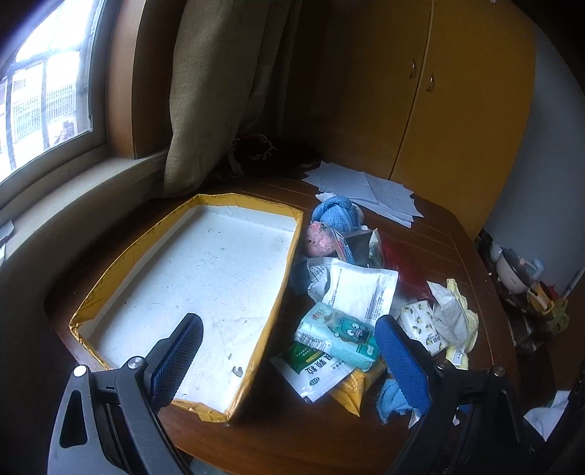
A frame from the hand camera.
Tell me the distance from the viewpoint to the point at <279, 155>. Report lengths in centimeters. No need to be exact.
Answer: I'd say 56 cm.
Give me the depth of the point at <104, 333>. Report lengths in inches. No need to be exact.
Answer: It's about 5 in away.
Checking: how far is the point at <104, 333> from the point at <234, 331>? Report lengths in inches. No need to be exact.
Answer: ~5 in
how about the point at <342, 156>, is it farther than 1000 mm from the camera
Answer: No
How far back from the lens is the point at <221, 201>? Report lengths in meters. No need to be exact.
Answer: 0.32 m or so.
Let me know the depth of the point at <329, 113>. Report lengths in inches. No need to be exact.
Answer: Estimated at 25 in.
